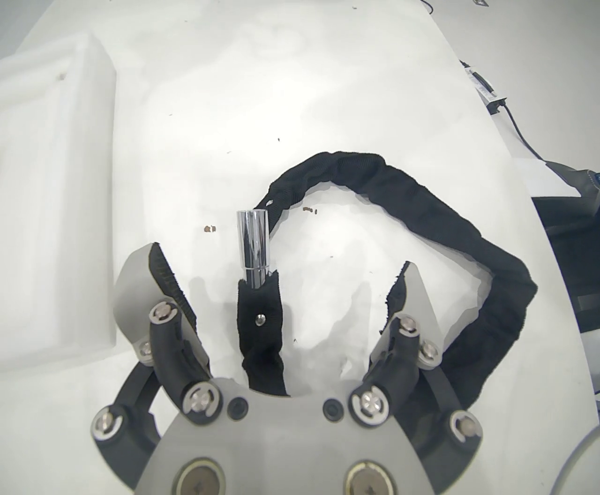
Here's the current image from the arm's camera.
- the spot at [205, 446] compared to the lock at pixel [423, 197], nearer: spot at [205, 446]
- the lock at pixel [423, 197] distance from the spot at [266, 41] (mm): 258
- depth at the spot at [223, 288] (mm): 160
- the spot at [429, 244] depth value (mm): 174
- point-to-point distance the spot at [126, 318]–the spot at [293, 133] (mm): 196
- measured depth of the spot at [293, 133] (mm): 208
